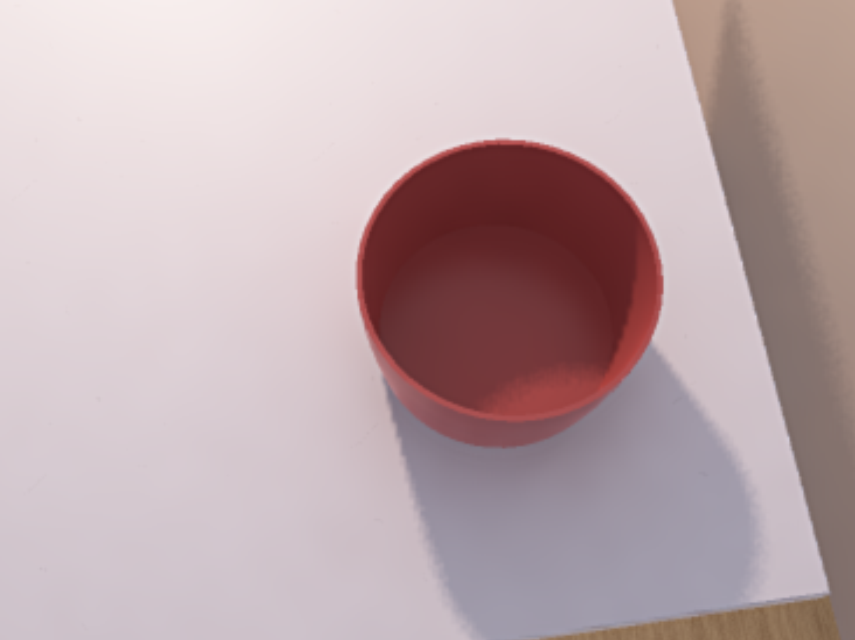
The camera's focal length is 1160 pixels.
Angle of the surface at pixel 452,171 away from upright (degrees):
4
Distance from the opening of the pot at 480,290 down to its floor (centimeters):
12.9
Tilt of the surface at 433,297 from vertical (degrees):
90
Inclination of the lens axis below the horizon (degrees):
68
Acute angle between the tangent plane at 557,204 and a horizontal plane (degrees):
83
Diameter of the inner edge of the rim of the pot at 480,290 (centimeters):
24.6
